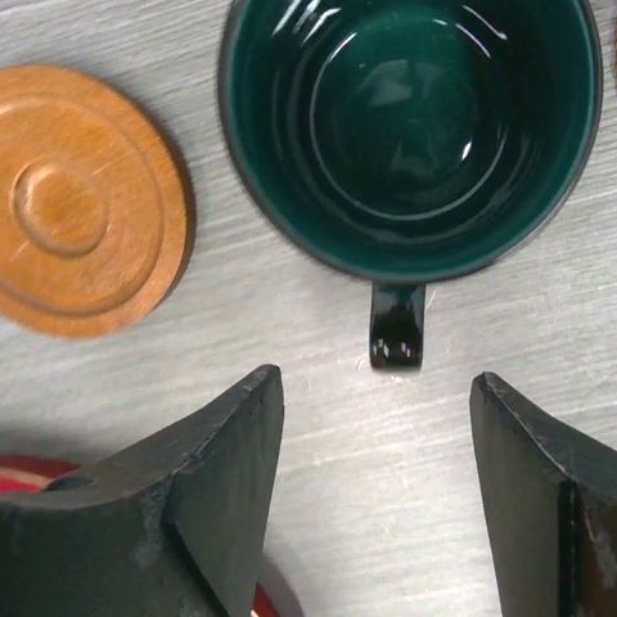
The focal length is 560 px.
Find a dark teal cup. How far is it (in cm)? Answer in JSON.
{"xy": [410, 108], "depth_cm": 21.2}
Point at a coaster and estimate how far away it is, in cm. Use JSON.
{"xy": [58, 206], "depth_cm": 22.8}
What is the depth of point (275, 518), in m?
0.270
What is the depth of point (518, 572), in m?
0.098
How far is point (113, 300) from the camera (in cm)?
23.4
